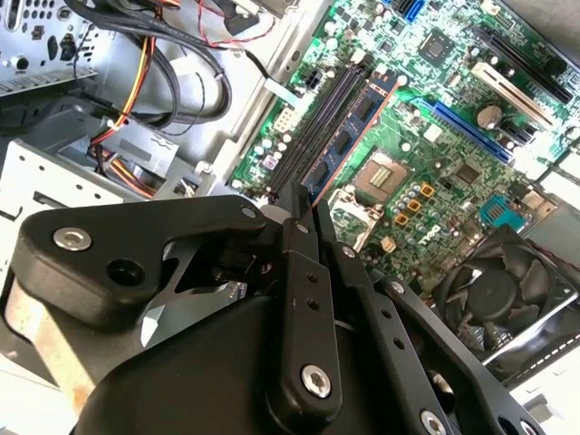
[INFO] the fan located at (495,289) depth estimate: 28.0 cm
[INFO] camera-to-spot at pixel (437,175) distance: 33.7 cm
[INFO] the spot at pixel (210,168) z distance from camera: 34.4 cm
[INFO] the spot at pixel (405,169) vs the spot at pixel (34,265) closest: The spot at pixel (34,265)
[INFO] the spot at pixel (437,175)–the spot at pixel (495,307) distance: 12.8 cm
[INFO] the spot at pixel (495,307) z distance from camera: 27.2 cm
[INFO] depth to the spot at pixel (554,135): 31.5 cm
